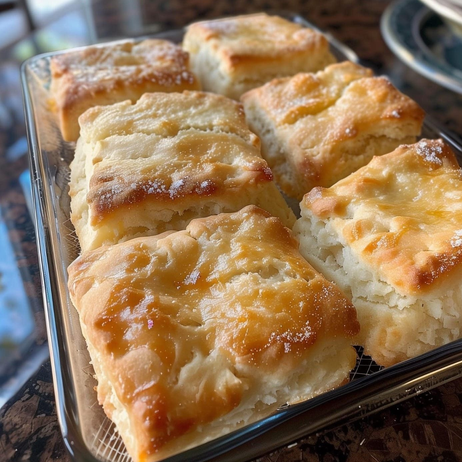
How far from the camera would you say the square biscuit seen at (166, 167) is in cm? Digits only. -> 37.5
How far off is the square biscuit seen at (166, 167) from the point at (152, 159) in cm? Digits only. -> 1.0
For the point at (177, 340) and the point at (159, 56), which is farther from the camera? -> point at (159, 56)
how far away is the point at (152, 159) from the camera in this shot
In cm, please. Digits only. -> 38.1
